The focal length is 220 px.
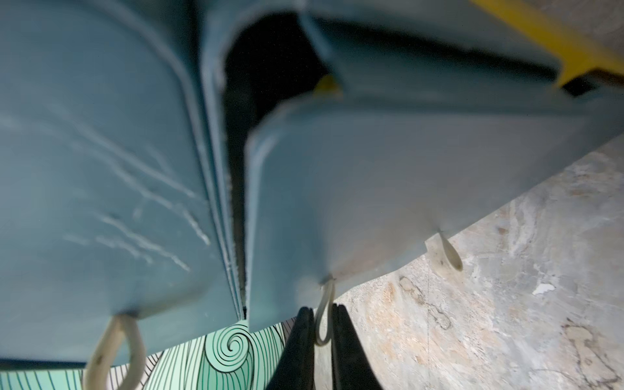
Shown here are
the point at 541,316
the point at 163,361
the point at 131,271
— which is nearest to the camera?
the point at 131,271

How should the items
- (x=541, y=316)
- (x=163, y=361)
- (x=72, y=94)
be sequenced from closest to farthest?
(x=72, y=94) → (x=541, y=316) → (x=163, y=361)

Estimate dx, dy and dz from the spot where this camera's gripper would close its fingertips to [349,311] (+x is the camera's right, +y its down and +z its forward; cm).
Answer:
(5.0, 10.9, 22.0)

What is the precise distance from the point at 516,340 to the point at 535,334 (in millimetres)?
13

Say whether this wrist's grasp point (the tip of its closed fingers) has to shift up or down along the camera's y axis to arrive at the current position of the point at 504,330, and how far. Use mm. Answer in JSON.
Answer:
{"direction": "down", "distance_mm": 28}

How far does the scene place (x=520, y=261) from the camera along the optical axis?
4.80 inches

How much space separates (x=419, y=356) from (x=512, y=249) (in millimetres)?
135

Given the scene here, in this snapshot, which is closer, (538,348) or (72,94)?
(72,94)

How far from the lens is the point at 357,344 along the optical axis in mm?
71

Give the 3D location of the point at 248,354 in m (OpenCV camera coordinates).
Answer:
(-0.182, 0.415, 0.602)

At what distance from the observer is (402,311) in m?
0.214

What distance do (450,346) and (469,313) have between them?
0.037 m

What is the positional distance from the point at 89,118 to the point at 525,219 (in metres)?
0.173

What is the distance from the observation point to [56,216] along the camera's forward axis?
0.141 ft

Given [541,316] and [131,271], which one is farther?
[541,316]

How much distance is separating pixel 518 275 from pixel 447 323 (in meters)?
0.070

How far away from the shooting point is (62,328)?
2.80 inches

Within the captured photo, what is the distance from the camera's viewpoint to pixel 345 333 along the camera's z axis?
0.075 m

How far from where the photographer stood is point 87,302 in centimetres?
6.4

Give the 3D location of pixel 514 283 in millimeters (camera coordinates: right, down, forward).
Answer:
(115, 49, 126)

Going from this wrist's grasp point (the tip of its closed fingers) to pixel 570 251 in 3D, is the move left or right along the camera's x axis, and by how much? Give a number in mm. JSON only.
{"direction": "right", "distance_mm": 121}

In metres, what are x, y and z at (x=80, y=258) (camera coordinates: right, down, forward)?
(-0.055, 0.014, 0.051)

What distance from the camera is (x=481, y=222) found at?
13.7 cm

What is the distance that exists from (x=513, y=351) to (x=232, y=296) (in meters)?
0.167

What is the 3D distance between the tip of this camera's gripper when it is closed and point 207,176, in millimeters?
75

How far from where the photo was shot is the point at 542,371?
0.393ft
